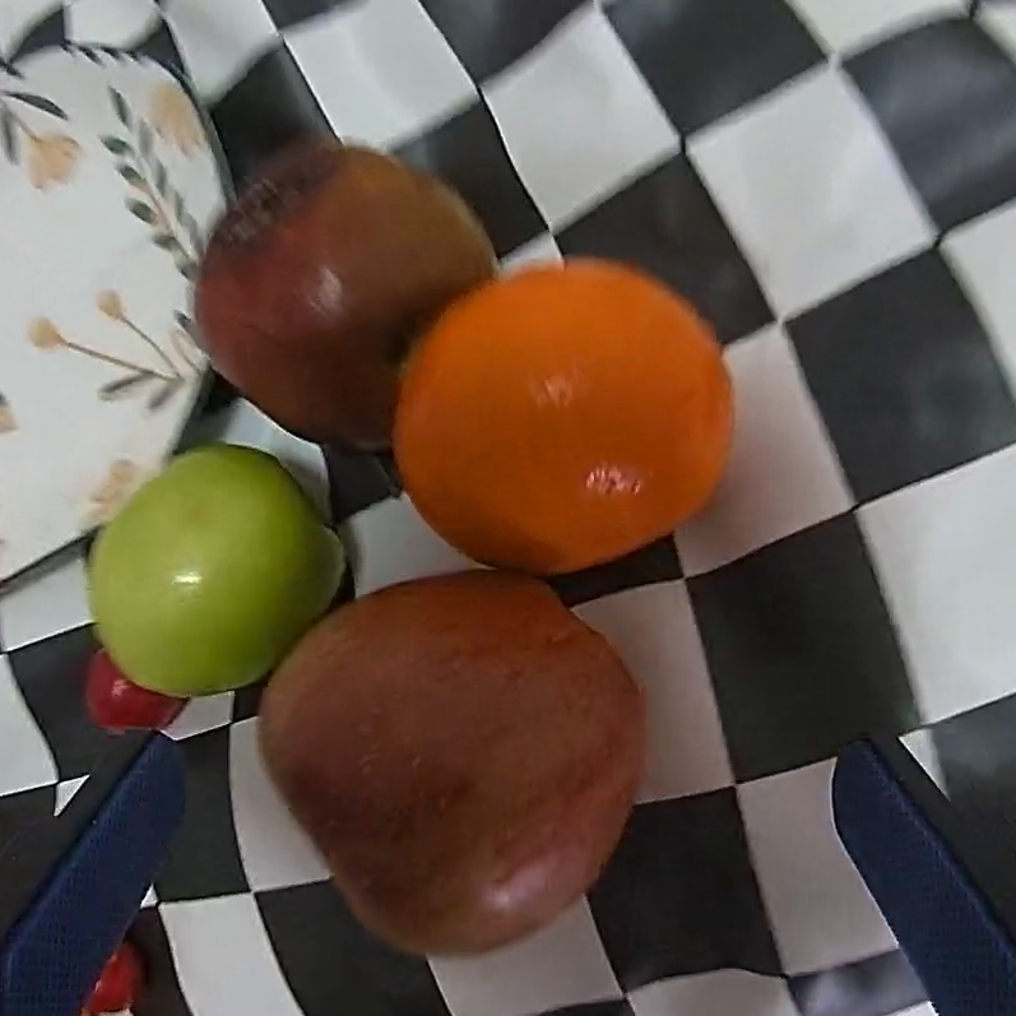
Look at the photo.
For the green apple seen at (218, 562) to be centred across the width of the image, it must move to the right.
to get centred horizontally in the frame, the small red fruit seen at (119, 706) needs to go right.
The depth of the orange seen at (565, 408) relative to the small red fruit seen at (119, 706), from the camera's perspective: closer.
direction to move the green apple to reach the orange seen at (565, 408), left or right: right
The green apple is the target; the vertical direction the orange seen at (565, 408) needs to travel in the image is down.
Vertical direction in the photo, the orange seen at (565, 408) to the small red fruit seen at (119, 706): down.
